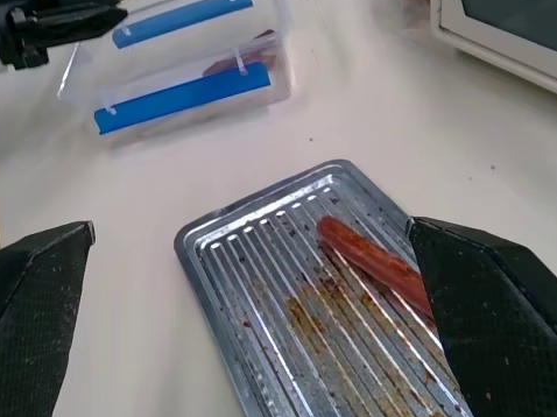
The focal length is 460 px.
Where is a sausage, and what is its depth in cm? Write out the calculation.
Position in the image: (390, 269)
Edges: (371, 275), (388, 252)
Span in pixels = sqrt((388 - 371)^2 + (275 - 252)^2) = 29 px
Actual span: about 1.6 cm
Depth = focal length * actual span / span in pixels = 460 * 1.6 / 29 = 25.4 cm
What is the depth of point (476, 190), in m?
0.275
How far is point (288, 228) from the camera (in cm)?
29.4
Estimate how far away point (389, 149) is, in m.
0.319
